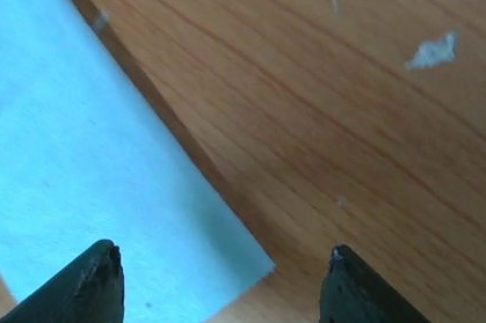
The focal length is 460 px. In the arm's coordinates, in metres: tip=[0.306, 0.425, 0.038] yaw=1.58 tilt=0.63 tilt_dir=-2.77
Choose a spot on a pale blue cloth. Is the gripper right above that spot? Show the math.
Pale blue cloth: at (57, 160)
Going straight down, the gripper lands at: (248, 239)
Error right in the picture ≈ -0.059 m
Error up in the picture ≈ 0.022 m
Picture right, in the arm's axes = (cos(yaw), sin(yaw)) = (cos(1.58), sin(1.58)) = (-0.009, 1.000)
Picture up, in the arm's axes = (-sin(yaw), cos(yaw)) = (-1.000, -0.009)
Move = error right × picture right + error up × picture up = -0.059 × (-0.009, 1.000) + 0.022 × (-1.000, -0.009) = (-0.021, -0.059) m
New position = tip + move = (0.306, 0.425) + (-0.021, -0.059) = (0.285, 0.366) m
Length of the move = √((-0.021)² + (-0.059)²) = 0.063 m
Lined up (within 0.02 m)? 0.063 ≥ 0.02, so no
